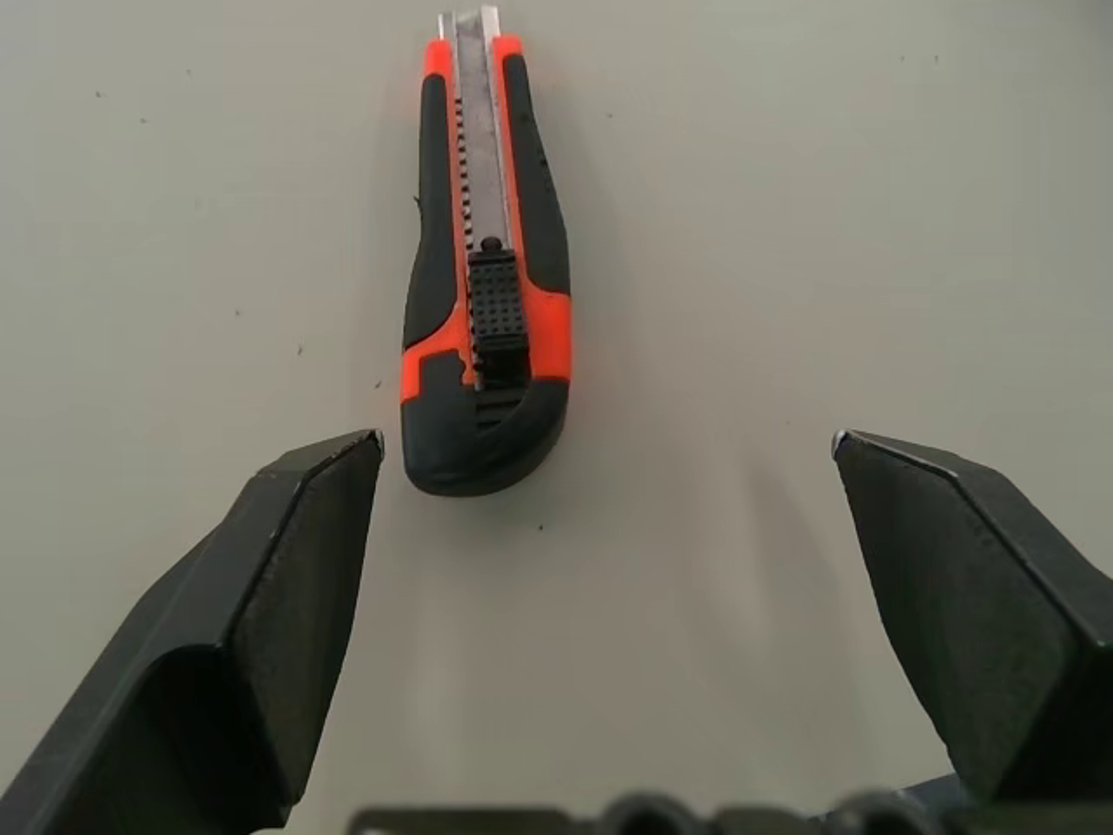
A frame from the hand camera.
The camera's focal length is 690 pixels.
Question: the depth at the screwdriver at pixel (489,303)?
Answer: 14.6 centimeters.

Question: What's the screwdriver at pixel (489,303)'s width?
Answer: 3.4 centimeters.

